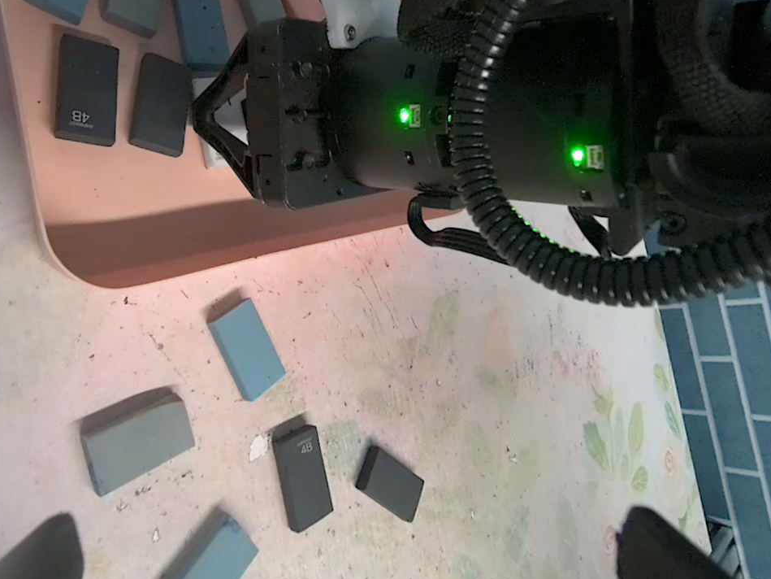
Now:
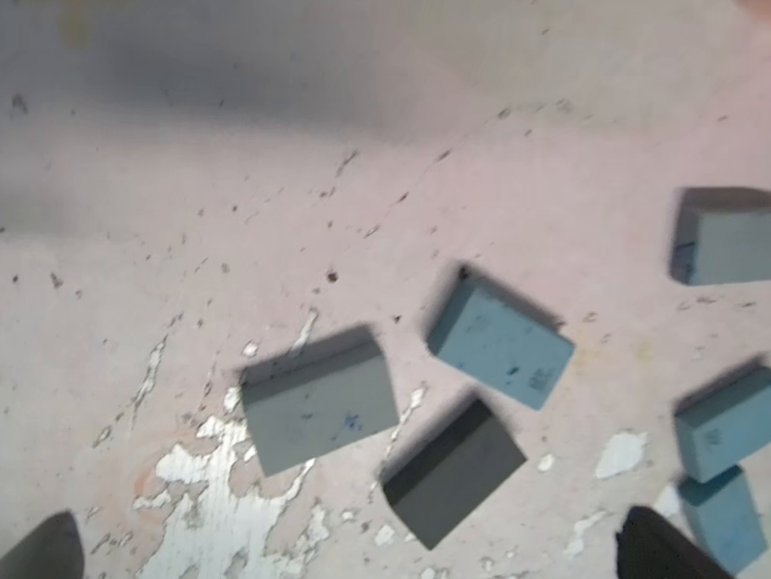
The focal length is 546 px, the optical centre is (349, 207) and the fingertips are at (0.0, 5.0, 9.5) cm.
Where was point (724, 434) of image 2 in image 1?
out of view
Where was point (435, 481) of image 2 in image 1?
out of view
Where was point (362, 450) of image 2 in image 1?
out of view
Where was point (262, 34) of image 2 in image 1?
out of view
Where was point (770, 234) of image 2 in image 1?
[162, 422]
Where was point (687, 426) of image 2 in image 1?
out of view
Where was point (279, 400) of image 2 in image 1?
out of view
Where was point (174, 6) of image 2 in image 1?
out of view
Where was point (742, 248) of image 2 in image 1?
[139, 444]
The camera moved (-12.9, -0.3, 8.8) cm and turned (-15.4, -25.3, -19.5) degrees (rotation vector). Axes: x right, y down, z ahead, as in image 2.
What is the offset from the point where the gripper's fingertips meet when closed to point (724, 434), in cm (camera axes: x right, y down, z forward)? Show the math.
Same point in image 1: out of view, so can't triangulate
Estimated depth ~ 20.3 cm
Right of the camera ~ 14.0 cm
Down from the camera ~ 7.9 cm
Offset = (right, down, depth) - fingertips = (14.0, 7.9, 20.3) - (0.0, 5.0, 9.5) = (14.0, 2.9, 10.8) cm
Between the fingers? no
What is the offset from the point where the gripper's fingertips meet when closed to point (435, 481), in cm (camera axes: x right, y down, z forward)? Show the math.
Same point in image 1: out of view, so can't triangulate
Estimated depth ~ 17.6 cm
Right of the camera ~ 2.8 cm
Down from the camera ~ 8.2 cm
Offset = (right, down, depth) - fingertips = (2.8, 8.2, 17.6) - (0.0, 5.0, 9.5) = (2.8, 3.2, 8.1) cm
Between the fingers? no
